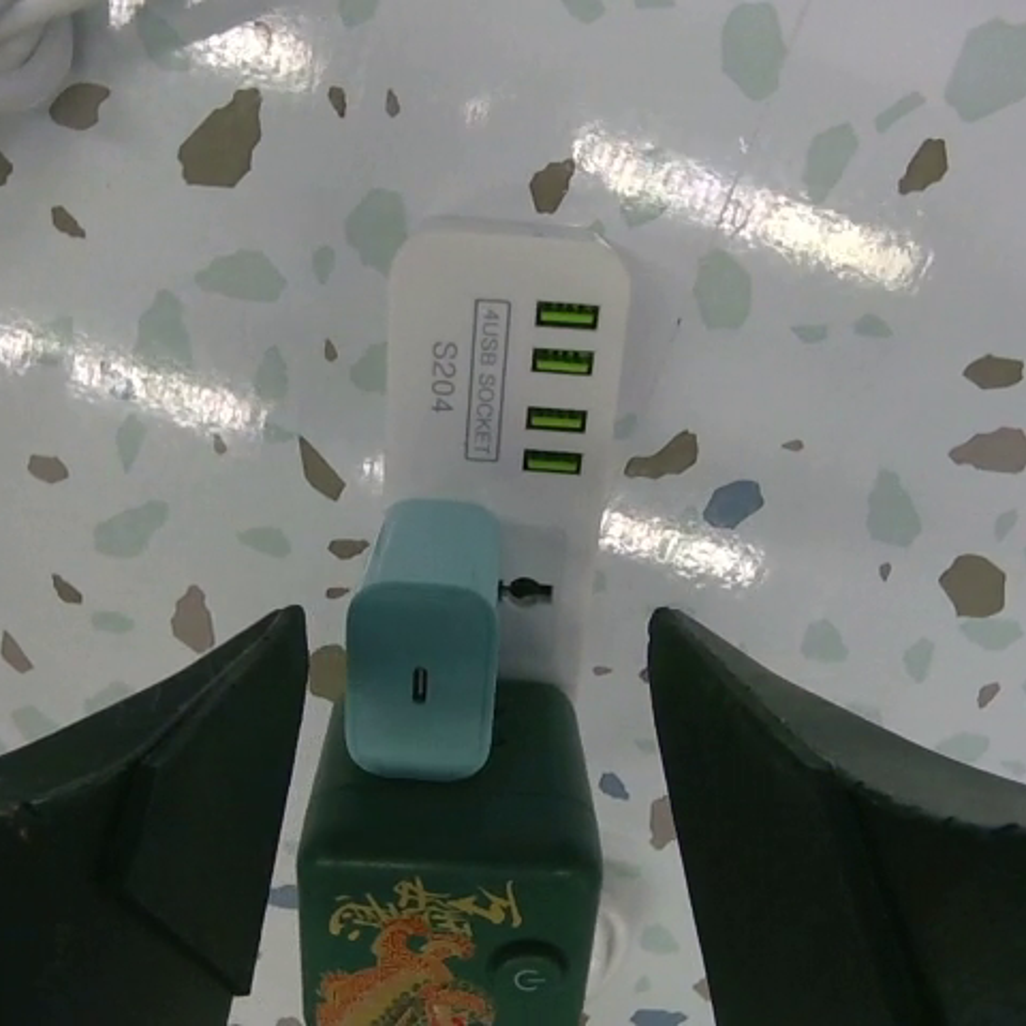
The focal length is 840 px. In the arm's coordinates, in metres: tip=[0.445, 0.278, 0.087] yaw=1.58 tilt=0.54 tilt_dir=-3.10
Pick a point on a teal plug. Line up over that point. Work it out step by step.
Teal plug: at (424, 663)
Where the gripper would land: (475, 619)
Gap right in the image ≈ -0.010 m
Gap up in the image ≈ -0.009 m
Image right, in the arm's axes = (cos(yaw), sin(yaw)) = (cos(1.58), sin(1.58)) = (-0.009, 1.000)
Image up, in the arm's axes = (-sin(yaw), cos(yaw)) = (-1.000, -0.009)
Move = gap right × image right + gap up × image up = -0.010 × (-0.009, 1.000) + (-0.009) × (-1.000, -0.009) = (0.009, -0.010) m
Target = tip + move = (0.445, 0.278) + (0.009, -0.010) = (0.454, 0.268) m
Distance to move = √(0.009² + (-0.010)²) = 0.013 m
Lined up to begin with (within 0.02 m)? 0.013 < 0.02, so yes
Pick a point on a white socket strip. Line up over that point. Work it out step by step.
White socket strip: at (509, 385)
Where the gripper would land: (475, 619)
Gap right in the image ≈ 0.006 m
Gap up in the image ≈ 0.035 m
Image right, in the arm's axes = (cos(yaw), sin(yaw)) = (cos(1.58), sin(1.58)) = (-0.009, 1.000)
Image up, in the arm's axes = (-sin(yaw), cos(yaw)) = (-1.000, -0.009)
Move = gap right × image right + gap up × image up = 0.006 × (-0.009, 1.000) + 0.035 × (-1.000, -0.009) = (-0.035, 0.006) m
Target = tip + move = (0.445, 0.278) + (-0.035, 0.006) = (0.410, 0.284) m
Distance to move = √((-0.035)² + 0.006²) = 0.036 m
Lined up to begin with (within 0.02 m)? 0.036 ≥ 0.02, so no
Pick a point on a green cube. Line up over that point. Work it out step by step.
Green cube: at (449, 898)
Where the gripper would land: (475, 619)
Gap right in the image ≈ -0.004 m
Gap up in the image ≈ -0.047 m
Image right, in the arm's axes = (cos(yaw), sin(yaw)) = (cos(1.58), sin(1.58)) = (-0.009, 1.000)
Image up, in the arm's axes = (-sin(yaw), cos(yaw)) = (-1.000, -0.009)
Move = gap right × image right + gap up × image up = -0.004 × (-0.009, 1.000) + (-0.047) × (-1.000, -0.009) = (0.047, -0.004) m
Target = tip + move = (0.445, 0.278) + (0.047, -0.004) = (0.492, 0.274) m
Distance to move = √(0.047² + (-0.004)²) = 0.047 m
Lined up to begin with (within 0.02 m)? 0.047 ≥ 0.02, so no
